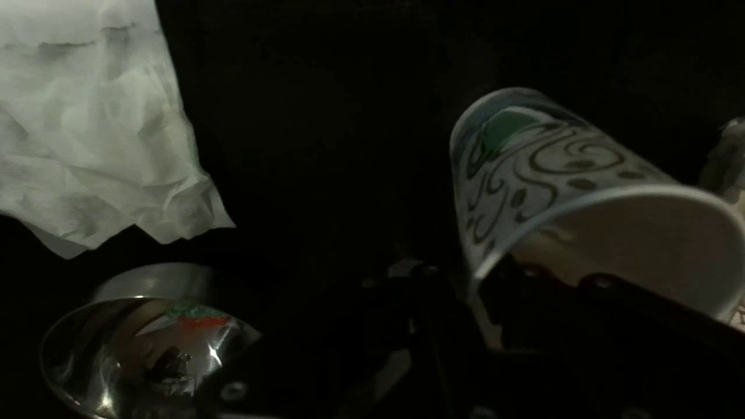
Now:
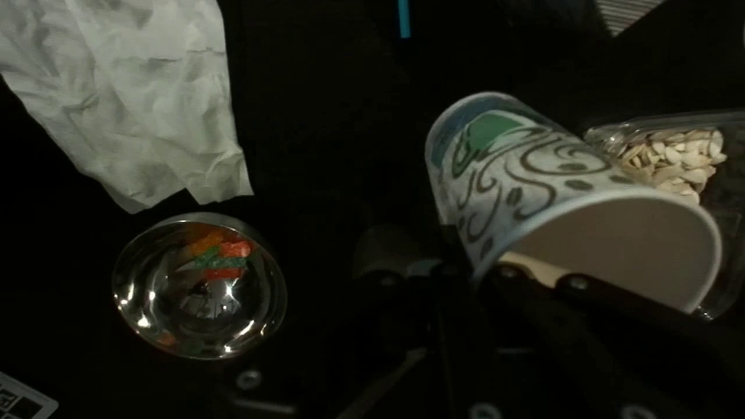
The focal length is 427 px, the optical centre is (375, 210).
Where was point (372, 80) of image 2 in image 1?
[404, 60]
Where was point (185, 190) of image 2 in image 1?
[136, 227]
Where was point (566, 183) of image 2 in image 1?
moved
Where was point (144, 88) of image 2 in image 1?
[41, 93]
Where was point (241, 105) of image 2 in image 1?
[203, 105]
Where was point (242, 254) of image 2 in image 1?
hidden
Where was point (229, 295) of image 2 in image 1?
[212, 356]
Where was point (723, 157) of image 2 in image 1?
out of view
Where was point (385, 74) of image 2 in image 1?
[423, 51]
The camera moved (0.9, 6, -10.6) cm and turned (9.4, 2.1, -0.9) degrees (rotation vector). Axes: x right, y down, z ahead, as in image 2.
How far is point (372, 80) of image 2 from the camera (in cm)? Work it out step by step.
Match in image 1: (404, 60)
Lens distortion: small
Without the rotation = (404, 60) rotated by (-9.4, -2.1, 0.9) degrees = (389, 136)
Parallax in y = 136 - 80 = 56 px
Pixels from centre = 136 - 210 = -74 px
Depth = (focal length * move down - pixels from centre * move ahead) / parallax = (427 * 6 - (-74) * (-10.6)) / 56 = (2562 - 784.4) / 56 = 1777.6 / 56 = 31.7 cm
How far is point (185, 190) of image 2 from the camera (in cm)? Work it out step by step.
Match in image 1: (136, 227)
Lens distortion: small
Without the rotation = (136, 227) rotated by (-9.4, -2.1, 0.9) degrees = (109, 295)
Parallax in y = 295 - 190 = 105 px
Pixels from centre = 295 - 210 = 85 px
Depth = (focal length * move down - pixels from centre * move ahead) / parallax = (427 * 6 - 85 * (-10.6)) / 105 = (2562 - (-901)) / 105 = 3463 / 105 = 33.0 cm
